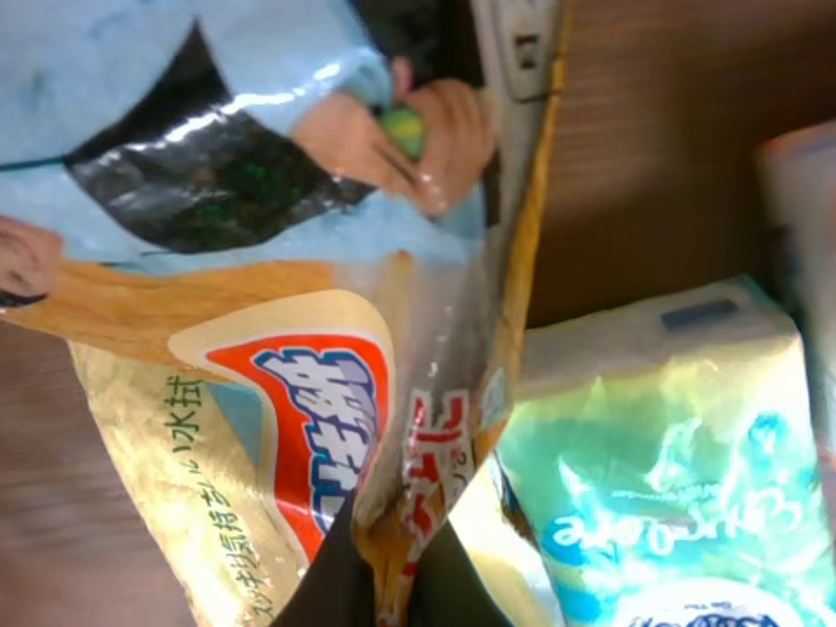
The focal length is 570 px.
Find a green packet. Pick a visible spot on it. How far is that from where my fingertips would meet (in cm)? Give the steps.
Where the fingertips would meet: pixel (391, 515), depth: about 9.5 cm
Green packet: pixel (657, 451), depth: about 10.0 cm
Ahead = object depth - fingertip depth = 10.0 - 9.5 = 0.5 cm
Right of the fingertips: about 4.7 cm
Down from the fingertips: about -0.9 cm
Total distance = sqrt(ahead^2 + right^2 + down^2) = sqrt(0.5^2 + 4.7^2 + (-0.9)^2) = 4.8 cm
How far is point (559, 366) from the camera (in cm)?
10.6
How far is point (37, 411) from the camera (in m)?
0.16
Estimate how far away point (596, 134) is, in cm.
10.4
